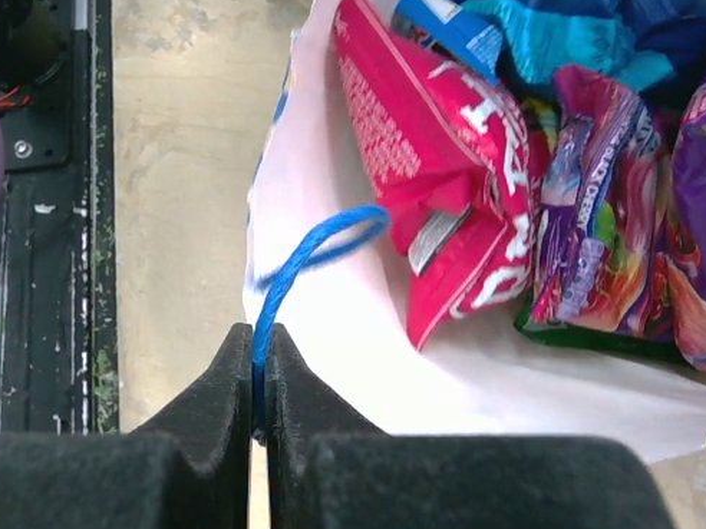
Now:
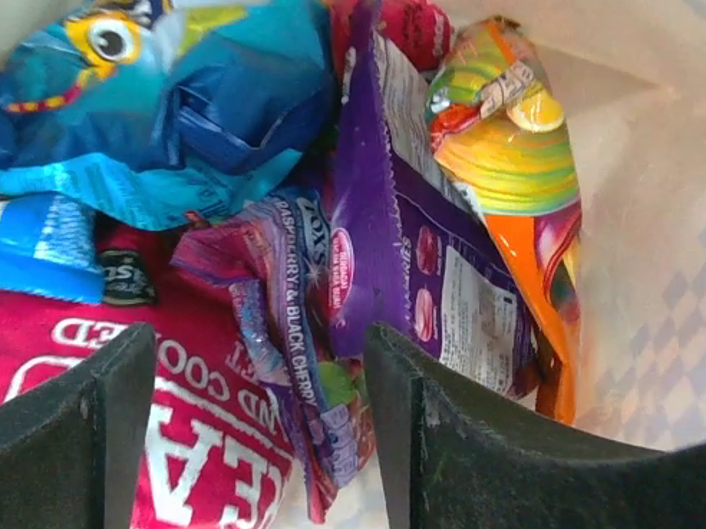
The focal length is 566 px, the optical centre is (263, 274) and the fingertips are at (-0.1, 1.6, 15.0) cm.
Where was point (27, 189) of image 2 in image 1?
[476, 10]
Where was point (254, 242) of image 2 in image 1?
[609, 97]
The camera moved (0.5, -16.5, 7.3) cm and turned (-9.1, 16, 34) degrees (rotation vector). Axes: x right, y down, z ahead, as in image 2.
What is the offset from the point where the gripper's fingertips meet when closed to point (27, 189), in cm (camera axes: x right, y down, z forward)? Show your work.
Match in image 1: (476, 10)
Lens distortion: small
With the camera's turn undone = (476, 10) rotated by (9.1, -16, -34) degrees = (109, -132)
Disparity in y = -132 - 189 = -321 px
Pixels from centre = -132 - 274 = -406 px
Depth = (focal length * move down - pixels from centre * move ahead) / disparity = (566 * (-16.5) - (-406) * 7.3) / (-321) = (-9339 - (-2963.8)) / (-321) = -6375.2 / (-321) = 19.9 cm
Right of the camera = (x - centre x) * depth / focal length = (27 - 263) * 19.9 / 566 = -8.3 cm
Down from the camera = (y - centre y) * depth / focal length = (189 - 274) * 19.9 / 566 = -3.0 cm
Offset = (right, down, depth) - fingertips = (-8.3, -3.0, 19.9) - (-0.1, 1.6, 15.0) = (-8.2, -4.6, 4.9) cm
Between the fingers? no
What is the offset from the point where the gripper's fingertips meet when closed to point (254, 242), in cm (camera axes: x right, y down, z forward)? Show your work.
Match in image 1: (609, 97)
Lens distortion: small
With the camera's turn undone = (609, 97) rotated by (9.1, -16, -34) degrees = (272, -103)
Disparity in y = -103 - 242 = -345 px
Pixels from centre = -103 - 274 = -377 px
Depth = (focal length * move down - pixels from centre * move ahead) / disparity = (566 * (-16.5) - (-377) * 7.3) / (-345) = (-9339 - (-2752.1)) / (-345) = -6586.9 / (-345) = 19.1 cm
Right of the camera = (x - centre x) * depth / focal length = (254 - 263) * 19.1 / 566 = -0.3 cm
Down from the camera = (y - centre y) * depth / focal length = (242 - 274) * 19.1 / 566 = -1.1 cm
Offset = (right, down, depth) - fingertips = (-0.3, -1.1, 19.1) - (-0.1, 1.6, 15.0) = (-0.2, -2.7, 4.1) cm
Between the fingers? no
